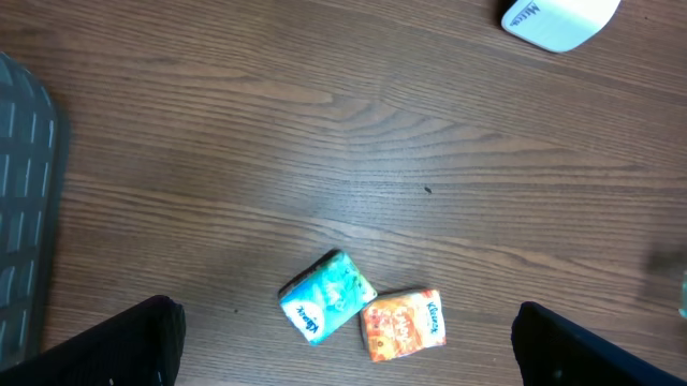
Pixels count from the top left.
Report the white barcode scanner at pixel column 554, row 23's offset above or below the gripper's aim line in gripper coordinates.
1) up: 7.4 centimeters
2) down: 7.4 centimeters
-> 1)
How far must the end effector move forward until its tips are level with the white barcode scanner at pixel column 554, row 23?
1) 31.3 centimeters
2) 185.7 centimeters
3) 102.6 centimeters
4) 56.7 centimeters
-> 1)
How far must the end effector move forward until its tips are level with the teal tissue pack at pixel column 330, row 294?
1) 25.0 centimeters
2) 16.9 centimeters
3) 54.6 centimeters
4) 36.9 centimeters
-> 2)
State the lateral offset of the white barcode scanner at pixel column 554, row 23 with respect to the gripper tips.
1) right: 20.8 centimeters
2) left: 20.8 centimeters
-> 1)
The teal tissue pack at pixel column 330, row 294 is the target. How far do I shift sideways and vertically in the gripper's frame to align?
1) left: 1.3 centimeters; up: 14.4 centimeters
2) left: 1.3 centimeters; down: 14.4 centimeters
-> 2)
